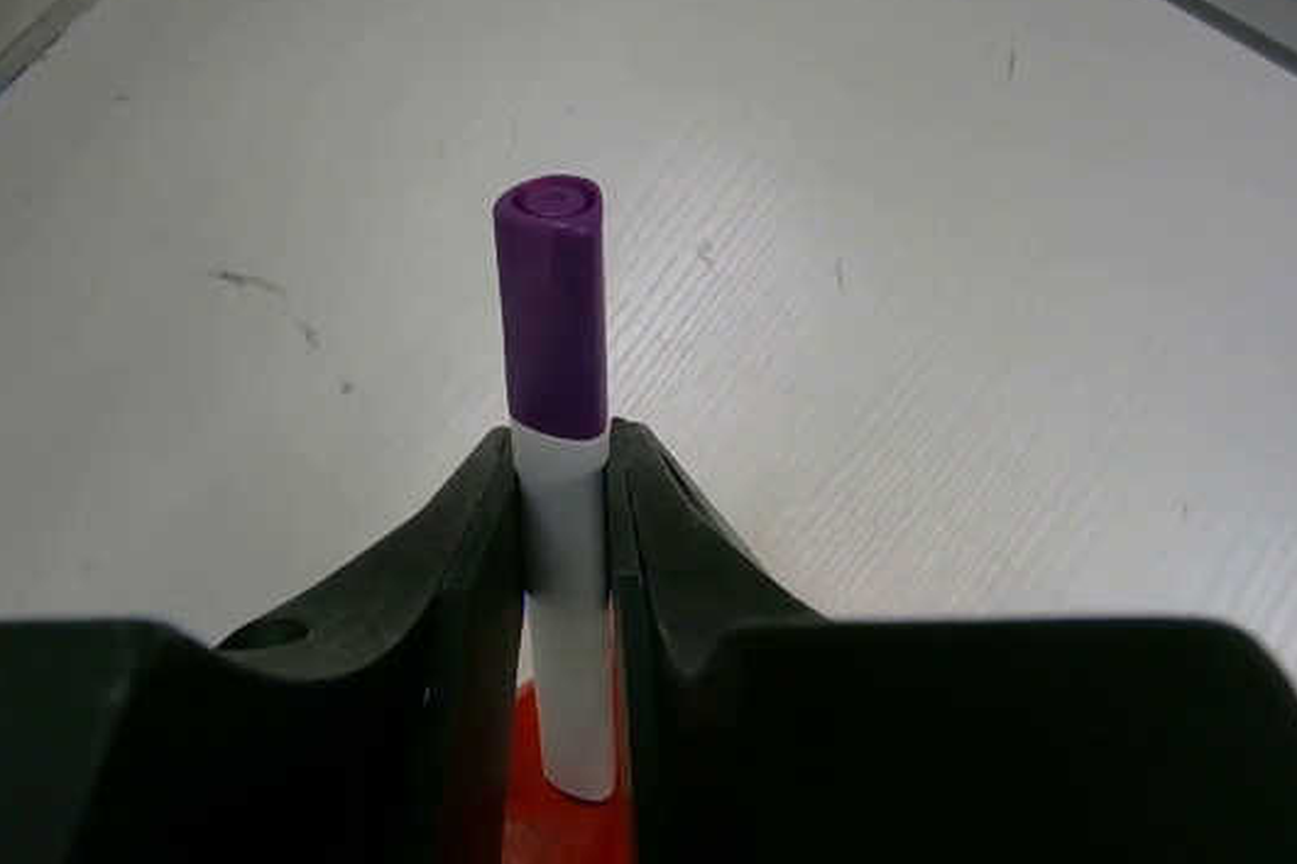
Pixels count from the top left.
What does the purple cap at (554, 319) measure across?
1.1 centimetres
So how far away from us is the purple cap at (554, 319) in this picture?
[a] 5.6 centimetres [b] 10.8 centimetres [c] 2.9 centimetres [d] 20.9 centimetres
b
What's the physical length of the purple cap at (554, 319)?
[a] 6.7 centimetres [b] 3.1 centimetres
b
